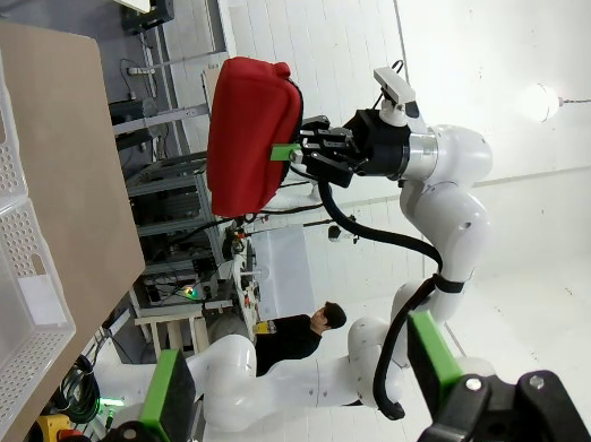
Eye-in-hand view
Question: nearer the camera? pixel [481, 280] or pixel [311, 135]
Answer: pixel [311, 135]

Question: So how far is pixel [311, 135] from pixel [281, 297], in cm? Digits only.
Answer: 213.4

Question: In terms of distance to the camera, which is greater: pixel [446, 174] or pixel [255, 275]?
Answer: pixel [255, 275]

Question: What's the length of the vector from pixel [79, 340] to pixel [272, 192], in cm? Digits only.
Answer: 44.9

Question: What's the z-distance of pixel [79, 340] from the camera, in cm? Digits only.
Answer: 64.7

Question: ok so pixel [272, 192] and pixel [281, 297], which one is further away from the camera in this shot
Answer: pixel [281, 297]

